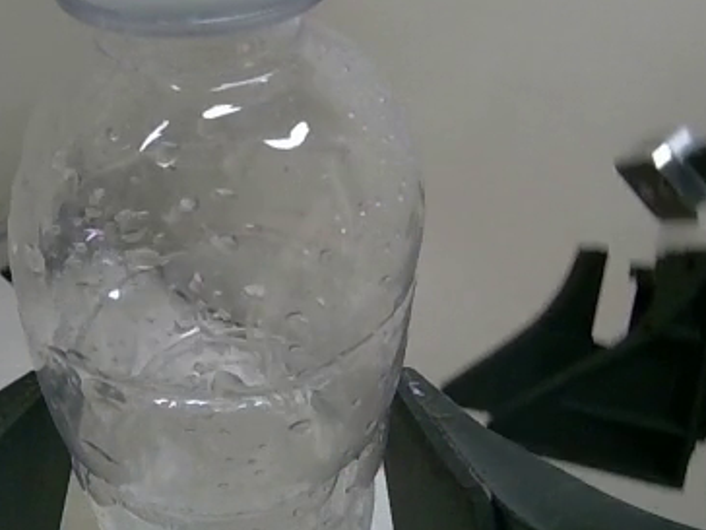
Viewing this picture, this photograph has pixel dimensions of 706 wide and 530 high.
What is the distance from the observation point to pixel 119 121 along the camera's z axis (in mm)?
102

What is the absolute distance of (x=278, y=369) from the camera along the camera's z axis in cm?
11.0

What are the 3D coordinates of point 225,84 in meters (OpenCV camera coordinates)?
(-0.017, -0.024, 0.102)

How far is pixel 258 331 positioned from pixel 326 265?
0.044ft

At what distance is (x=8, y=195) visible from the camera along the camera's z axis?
2.303ft

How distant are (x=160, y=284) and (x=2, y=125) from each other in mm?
599

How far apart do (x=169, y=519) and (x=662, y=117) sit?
521 millimetres

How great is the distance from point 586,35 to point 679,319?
0.976 feet

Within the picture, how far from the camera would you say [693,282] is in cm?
33.3

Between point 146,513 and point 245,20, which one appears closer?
point 245,20

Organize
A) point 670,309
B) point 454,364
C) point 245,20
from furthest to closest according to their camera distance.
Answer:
point 454,364 → point 670,309 → point 245,20

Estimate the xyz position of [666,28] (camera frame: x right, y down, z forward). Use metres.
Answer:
(0.205, -0.156, 0.538)

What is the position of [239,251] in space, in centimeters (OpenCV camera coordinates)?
(-1.6, -0.2, 10.3)

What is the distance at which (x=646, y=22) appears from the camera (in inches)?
21.32

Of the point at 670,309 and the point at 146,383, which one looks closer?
the point at 146,383

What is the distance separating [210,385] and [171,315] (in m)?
0.01

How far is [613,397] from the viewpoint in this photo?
0.33 meters

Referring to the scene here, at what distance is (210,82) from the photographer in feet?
0.33

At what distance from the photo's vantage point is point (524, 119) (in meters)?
0.60

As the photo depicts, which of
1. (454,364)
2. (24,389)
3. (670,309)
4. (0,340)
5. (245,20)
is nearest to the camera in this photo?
(245,20)

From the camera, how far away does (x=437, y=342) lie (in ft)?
2.38

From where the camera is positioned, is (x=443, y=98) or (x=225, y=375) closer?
(x=225, y=375)

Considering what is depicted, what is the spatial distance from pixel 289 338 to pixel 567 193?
53.9 centimetres
